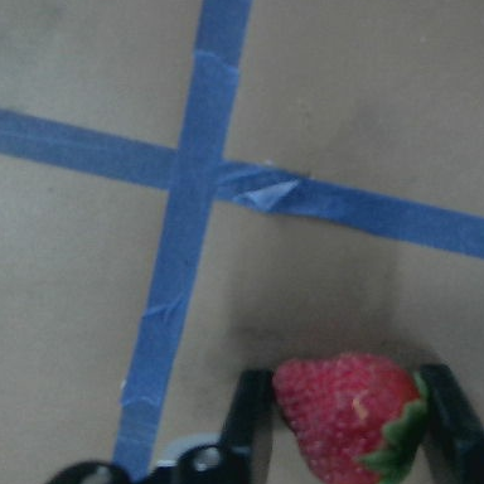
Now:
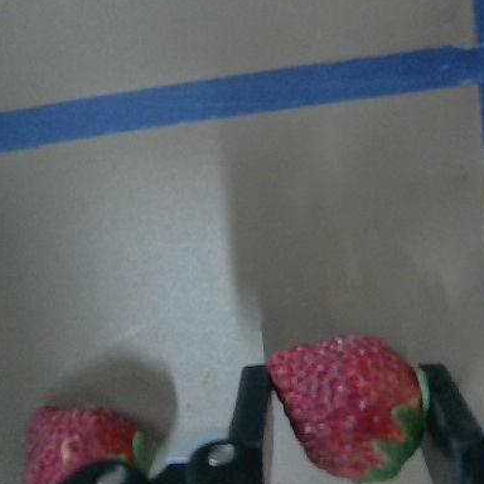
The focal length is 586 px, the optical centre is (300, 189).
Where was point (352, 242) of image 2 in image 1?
out of view
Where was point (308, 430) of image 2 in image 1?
moved
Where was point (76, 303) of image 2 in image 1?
out of view
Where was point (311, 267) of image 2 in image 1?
out of view
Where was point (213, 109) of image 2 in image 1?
out of view
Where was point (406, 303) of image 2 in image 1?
out of view
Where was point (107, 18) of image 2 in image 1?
out of view
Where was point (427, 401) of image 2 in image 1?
on the gripper
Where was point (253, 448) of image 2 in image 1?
on the gripper
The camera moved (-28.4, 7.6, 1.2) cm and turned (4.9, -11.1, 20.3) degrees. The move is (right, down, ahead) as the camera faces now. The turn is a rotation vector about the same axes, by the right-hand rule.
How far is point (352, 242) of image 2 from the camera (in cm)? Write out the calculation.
Same point in image 1: out of view, so can't triangulate
Depth by eye ≈ 15.4 cm
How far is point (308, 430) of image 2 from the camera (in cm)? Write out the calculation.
Same point in image 1: it moved, so can't triangulate
Depth by eye ≈ 13.6 cm
